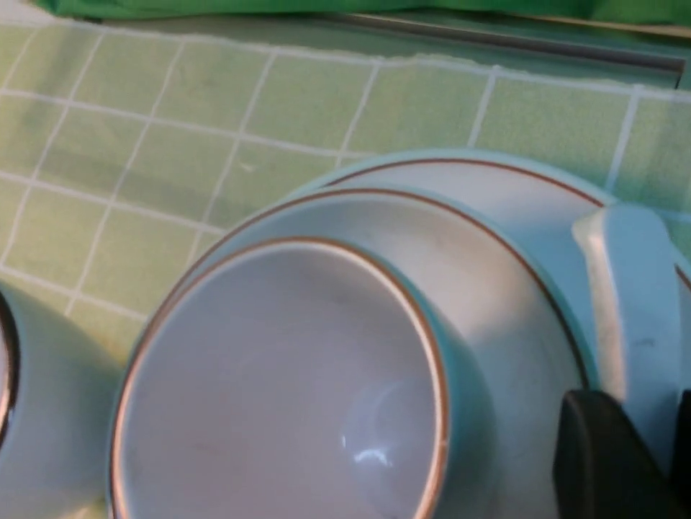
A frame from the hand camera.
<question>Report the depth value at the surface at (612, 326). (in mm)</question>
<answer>The surface at (612, 326) sits about 98 mm away.</answer>
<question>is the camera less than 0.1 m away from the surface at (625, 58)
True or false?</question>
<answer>False</answer>
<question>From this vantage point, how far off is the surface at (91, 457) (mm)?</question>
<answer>The camera is 203 mm from the surface at (91, 457).</answer>
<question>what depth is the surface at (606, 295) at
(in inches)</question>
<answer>3.9 in.</answer>
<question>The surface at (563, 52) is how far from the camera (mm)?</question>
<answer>Its depth is about 220 mm.</answer>
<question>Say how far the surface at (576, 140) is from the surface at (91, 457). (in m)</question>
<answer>Approximately 0.180 m.</answer>
